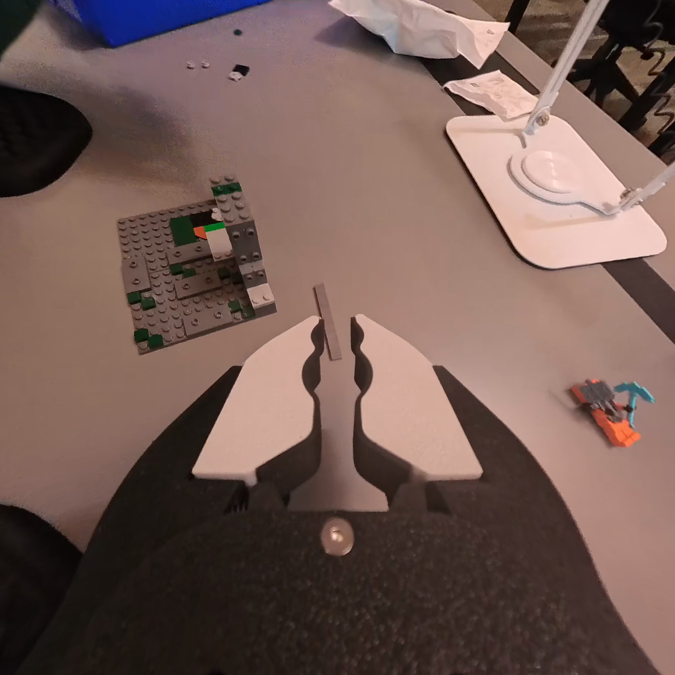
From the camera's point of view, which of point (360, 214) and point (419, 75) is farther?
point (419, 75)

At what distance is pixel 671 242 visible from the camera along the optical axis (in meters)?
0.28

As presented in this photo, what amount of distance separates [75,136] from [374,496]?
1.311ft

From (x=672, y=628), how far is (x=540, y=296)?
0.699ft

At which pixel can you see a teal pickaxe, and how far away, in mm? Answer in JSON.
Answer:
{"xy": [632, 396], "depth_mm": 186}

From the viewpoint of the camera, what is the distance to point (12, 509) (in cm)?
14.9

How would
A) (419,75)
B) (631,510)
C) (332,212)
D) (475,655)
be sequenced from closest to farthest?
1. (475,655)
2. (631,510)
3. (332,212)
4. (419,75)

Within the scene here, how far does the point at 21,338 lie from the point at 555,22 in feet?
12.76

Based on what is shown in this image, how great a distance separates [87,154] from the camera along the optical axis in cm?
26.9

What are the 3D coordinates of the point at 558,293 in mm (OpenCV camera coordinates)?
(192, -38, 246)

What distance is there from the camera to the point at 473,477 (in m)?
0.06

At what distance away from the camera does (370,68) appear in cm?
38.0

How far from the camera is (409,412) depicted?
0.08m

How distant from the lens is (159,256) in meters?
0.23

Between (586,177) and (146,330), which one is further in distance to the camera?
(586,177)

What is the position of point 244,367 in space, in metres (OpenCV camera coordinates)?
(-0.031, 0.010, 0.095)

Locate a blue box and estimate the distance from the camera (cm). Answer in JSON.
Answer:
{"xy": [146, 18], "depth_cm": 35.0}

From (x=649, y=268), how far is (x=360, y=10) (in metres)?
0.45

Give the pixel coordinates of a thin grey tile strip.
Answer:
(328, 321)

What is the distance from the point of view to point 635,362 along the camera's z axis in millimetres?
223
